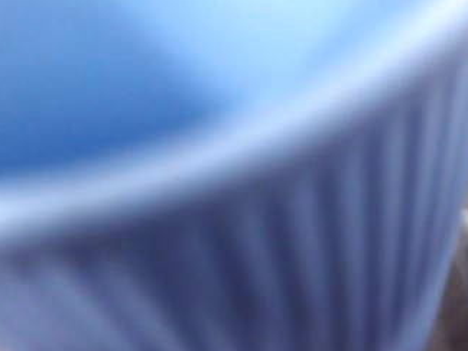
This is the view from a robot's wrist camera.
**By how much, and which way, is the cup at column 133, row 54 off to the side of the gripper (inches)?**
Close to 0.8 in to the left.

